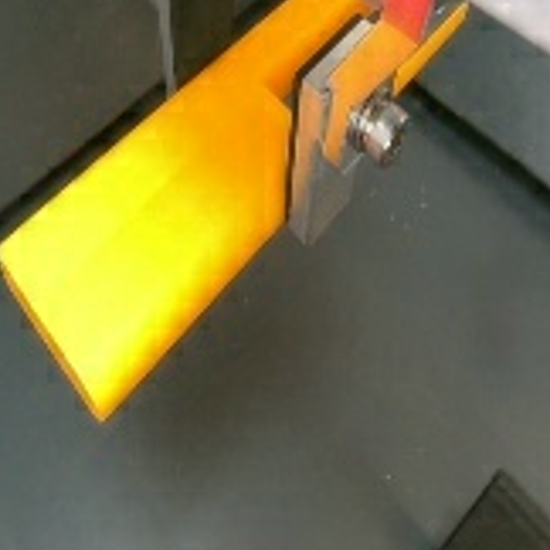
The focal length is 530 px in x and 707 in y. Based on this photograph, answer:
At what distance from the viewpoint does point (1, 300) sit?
0.227 metres

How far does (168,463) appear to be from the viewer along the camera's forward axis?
0.206 m

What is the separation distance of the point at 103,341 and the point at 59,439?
0.118 m

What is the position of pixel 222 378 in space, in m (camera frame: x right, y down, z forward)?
(-0.022, 0.032, 0.221)

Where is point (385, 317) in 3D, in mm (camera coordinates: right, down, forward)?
(48, 14, 238)

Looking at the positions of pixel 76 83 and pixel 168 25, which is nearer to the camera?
pixel 168 25

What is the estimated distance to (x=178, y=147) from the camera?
13.1 cm

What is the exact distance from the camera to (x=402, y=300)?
0.794ft

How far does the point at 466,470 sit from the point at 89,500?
5.72 inches

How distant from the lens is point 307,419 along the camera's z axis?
0.217 m

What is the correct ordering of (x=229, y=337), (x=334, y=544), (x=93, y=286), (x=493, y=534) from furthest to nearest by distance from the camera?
(x=229, y=337) > (x=334, y=544) > (x=493, y=534) > (x=93, y=286)

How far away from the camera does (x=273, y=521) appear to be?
20.1cm

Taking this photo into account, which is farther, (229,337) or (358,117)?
(229,337)

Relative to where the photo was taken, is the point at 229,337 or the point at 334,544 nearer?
the point at 334,544

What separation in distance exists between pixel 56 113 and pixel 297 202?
0.167 meters

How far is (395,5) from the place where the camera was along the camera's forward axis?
10.2 centimetres

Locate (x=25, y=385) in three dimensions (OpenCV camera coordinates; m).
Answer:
(-0.104, 0.035, 0.213)

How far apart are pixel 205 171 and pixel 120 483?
116 mm

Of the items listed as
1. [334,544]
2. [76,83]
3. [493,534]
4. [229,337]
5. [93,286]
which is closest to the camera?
[93,286]

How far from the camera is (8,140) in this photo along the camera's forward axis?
23.5cm

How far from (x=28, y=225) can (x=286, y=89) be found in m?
0.076

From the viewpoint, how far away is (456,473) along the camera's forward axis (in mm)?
213

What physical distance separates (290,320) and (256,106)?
10.7 cm
